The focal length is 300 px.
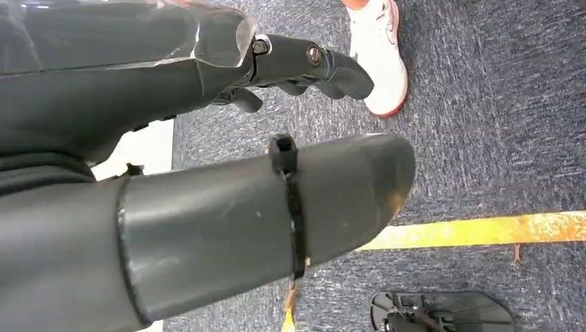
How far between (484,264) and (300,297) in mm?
406

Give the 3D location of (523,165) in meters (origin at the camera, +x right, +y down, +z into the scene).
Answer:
(0.365, -0.003, 0.474)

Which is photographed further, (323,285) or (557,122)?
(323,285)

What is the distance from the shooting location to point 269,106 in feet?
2.841

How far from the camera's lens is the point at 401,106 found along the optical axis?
2.015 feet

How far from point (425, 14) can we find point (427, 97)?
0.593ft

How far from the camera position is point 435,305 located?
512 mm

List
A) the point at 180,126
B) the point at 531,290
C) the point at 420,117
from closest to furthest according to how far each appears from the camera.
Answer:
the point at 531,290 → the point at 420,117 → the point at 180,126

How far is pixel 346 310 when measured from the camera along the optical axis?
629 mm

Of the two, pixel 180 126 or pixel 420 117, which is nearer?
pixel 420 117

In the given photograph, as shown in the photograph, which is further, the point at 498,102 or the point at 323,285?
the point at 323,285

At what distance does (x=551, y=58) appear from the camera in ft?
1.546

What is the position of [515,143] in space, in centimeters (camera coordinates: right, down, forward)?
(35.9, -4.0, 48.4)

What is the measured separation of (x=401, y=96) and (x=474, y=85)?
0.128m

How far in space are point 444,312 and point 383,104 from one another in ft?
1.313

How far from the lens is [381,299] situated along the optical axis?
575 mm

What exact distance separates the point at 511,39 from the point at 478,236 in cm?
34.7

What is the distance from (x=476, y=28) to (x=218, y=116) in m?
0.770

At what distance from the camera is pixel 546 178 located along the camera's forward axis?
1.490 feet

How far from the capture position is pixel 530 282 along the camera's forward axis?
448 millimetres

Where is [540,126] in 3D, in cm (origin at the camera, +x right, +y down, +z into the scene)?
(38.7, -6.6, 46.7)

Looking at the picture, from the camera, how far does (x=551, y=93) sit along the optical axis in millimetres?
465

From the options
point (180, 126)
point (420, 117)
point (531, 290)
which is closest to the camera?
point (531, 290)
